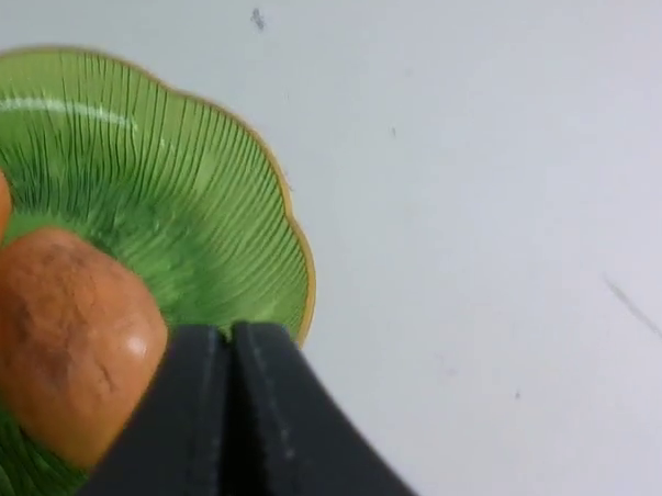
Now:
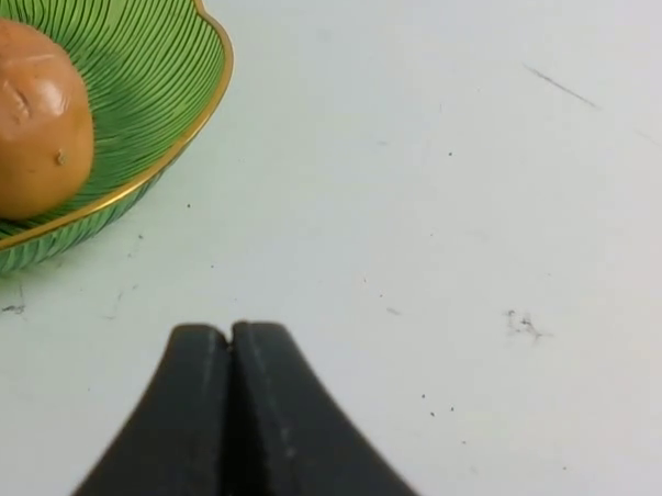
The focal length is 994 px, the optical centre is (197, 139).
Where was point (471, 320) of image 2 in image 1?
out of view
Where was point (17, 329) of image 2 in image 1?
out of view
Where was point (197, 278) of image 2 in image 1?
out of view
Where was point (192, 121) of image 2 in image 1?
hidden
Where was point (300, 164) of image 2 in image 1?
[371, 383]
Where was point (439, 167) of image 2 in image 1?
[507, 402]
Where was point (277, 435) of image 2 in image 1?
on the gripper
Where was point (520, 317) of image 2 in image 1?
out of view
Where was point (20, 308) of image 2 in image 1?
out of view
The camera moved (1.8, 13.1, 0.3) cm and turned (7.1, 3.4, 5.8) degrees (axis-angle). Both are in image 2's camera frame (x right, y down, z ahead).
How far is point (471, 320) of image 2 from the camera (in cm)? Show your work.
Same point in image 1: out of view, so can't triangulate
Estimated depth: about 31.9 cm
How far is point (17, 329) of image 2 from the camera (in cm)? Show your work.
Same point in image 1: out of view, so can't triangulate
Estimated depth: about 31.2 cm
